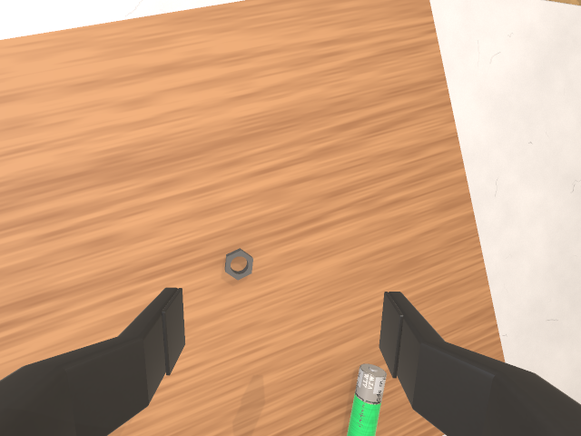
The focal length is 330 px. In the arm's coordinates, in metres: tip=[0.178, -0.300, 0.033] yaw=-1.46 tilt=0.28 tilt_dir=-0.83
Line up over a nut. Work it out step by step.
Nut: pixel (243, 272)
Spot straight below the gripper: (249, 262)
Error right in the image ≈ -0.003 m
Error up in the image ≈ -0.006 m
Image right, in the arm's axes = (cos(yaw), sin(yaw)) = (cos(-1.46), sin(-1.46)) = (0.111, -0.994)
Image up, in the arm's axes = (-sin(yaw), cos(yaw)) = (0.994, 0.111)
Move = error right × image right + error up × image up = -0.003 × (0.111, -0.994) + (-0.006) × (0.994, 0.111) = (-0.006, 0.002) m
Goal = tip + move = (0.178, -0.300) + (-0.006, 0.002) = (0.172, -0.298) m
Distance to move = √((-0.006)² + 0.002²) = 0.006 m
Lined up before moving (within 0.02 m)? 0.006 < 0.02, so yes
